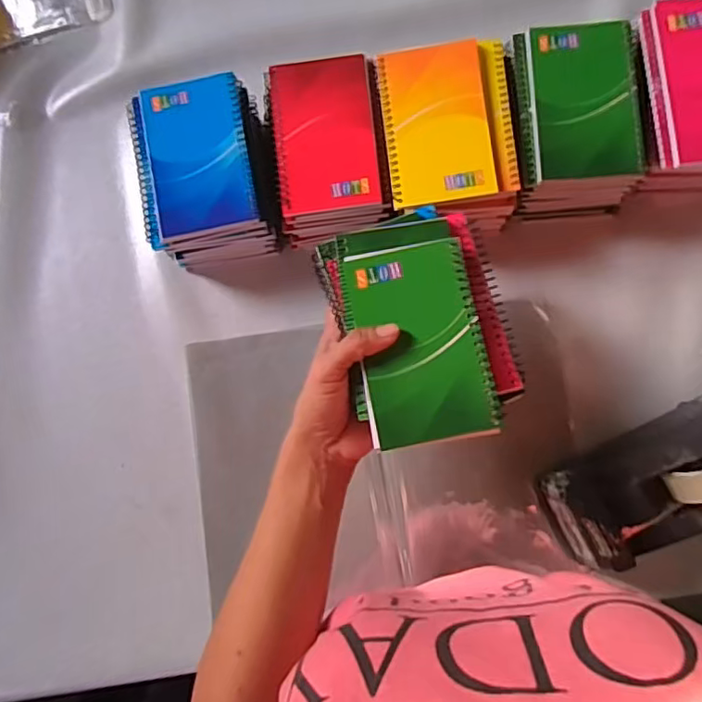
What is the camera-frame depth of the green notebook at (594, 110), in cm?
47.7
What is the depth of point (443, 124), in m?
0.475
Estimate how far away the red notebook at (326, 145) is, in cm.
49.1
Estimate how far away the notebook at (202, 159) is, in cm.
49.8
